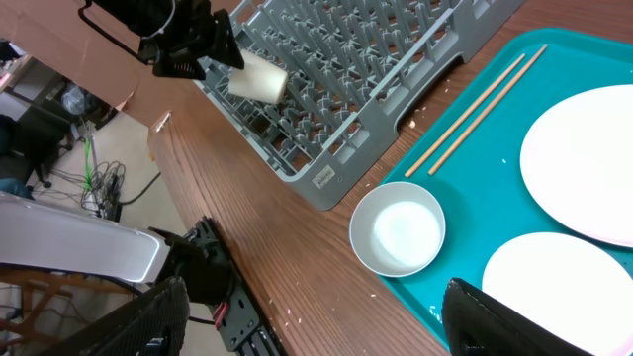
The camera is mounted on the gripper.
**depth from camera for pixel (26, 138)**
In this image, the depth of pixel (26, 138) is roughly 327.1 centimetres.

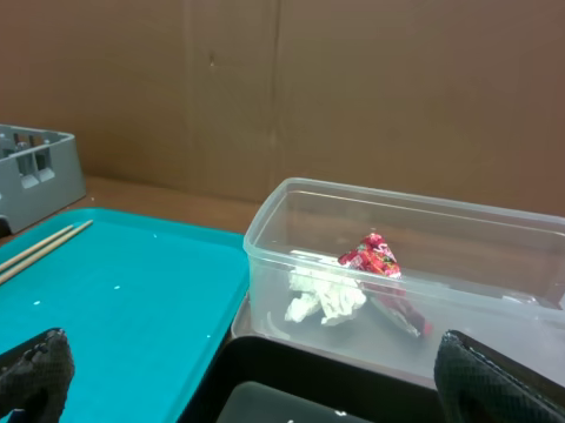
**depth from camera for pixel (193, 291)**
In this image, the depth of pixel (193, 291) is roughly 40.9 centimetres.

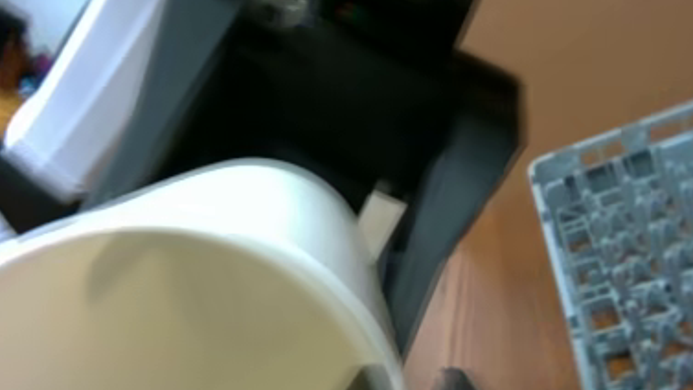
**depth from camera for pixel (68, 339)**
In this image, the depth of pixel (68, 339) is roughly 11.2 centimetres.

